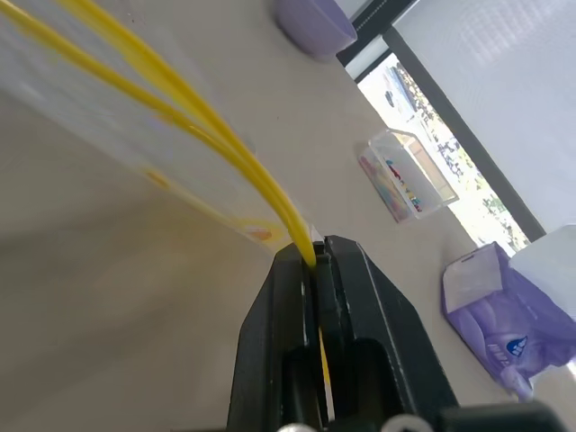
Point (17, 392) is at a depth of 9.1 centimeters.
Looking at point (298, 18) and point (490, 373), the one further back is point (298, 18).
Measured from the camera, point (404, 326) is 6.5 centimeters away.
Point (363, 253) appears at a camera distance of 7.9 centimeters.
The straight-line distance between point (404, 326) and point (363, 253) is 1.9 centimeters.
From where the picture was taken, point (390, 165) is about 37.8 centimeters away.
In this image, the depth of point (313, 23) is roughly 40.5 centimeters.
